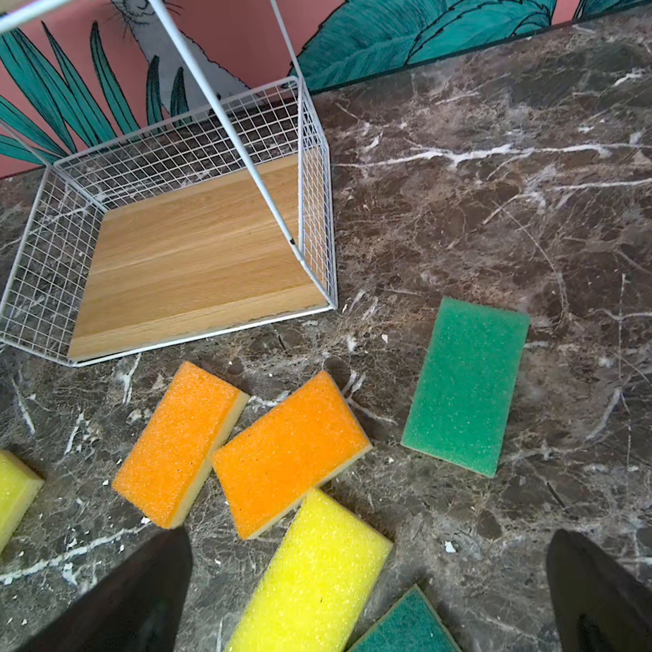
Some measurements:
Input: What's the sideways direction that gets the gripper clear of the orange sponge at x=306, y=440?
Output: right
Input: The green rectangular sponge at x=463, y=394 doesn't move. Which way, right or left, does the orange sponge at x=306, y=440 need to travel in the image to reach it?
Output: right
